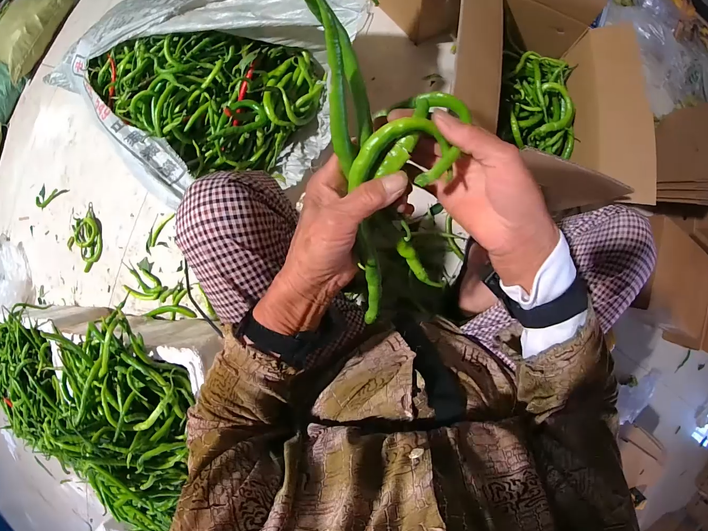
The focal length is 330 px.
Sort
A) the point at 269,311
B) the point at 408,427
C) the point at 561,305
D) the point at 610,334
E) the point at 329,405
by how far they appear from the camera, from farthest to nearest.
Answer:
the point at 610,334 > the point at 329,405 > the point at 408,427 > the point at 269,311 > the point at 561,305

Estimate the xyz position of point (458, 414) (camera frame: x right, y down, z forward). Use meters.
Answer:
(0.114, 0.160, 0.313)

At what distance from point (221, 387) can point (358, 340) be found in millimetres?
202

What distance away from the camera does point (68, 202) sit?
0.78 meters

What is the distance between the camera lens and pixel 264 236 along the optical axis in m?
0.31

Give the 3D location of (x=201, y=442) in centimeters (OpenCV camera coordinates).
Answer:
(-14.7, 17.5, 26.2)

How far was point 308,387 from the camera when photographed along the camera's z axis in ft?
1.31

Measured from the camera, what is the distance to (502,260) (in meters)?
0.24

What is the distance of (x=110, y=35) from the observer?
1.511 feet

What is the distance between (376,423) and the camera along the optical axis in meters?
0.33

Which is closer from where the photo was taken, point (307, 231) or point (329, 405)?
point (307, 231)

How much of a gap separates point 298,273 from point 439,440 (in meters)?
0.20

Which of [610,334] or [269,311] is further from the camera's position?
[610,334]

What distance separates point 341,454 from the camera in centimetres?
25.8

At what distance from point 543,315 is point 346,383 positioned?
230 millimetres

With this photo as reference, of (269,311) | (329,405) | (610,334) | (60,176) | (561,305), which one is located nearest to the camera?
(561,305)

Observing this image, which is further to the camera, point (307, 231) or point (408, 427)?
point (408, 427)

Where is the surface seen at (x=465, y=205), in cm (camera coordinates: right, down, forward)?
(9.1, -4.9, 25.3)

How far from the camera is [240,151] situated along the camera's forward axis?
637 millimetres

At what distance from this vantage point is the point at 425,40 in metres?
0.66

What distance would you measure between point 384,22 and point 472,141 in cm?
76.8

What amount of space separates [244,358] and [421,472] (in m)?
0.19

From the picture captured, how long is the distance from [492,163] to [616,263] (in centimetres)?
24.2
